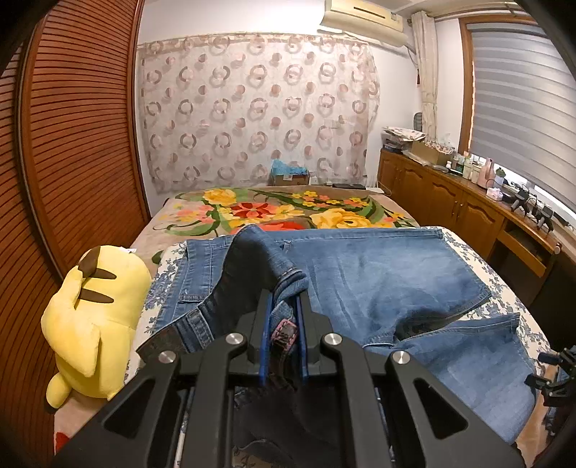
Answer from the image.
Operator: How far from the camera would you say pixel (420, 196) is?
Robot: Around 1.61 m
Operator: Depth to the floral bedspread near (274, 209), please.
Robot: Around 1.19 m
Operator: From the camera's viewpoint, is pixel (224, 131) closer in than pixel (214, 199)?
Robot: No
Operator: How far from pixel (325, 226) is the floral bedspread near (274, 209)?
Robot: Around 0.31 m
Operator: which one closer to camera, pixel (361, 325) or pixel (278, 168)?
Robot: Pixel (361, 325)
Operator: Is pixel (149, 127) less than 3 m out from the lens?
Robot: Yes
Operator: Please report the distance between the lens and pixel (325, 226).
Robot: Around 1.04 m
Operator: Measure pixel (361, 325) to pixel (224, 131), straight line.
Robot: Around 1.98 m
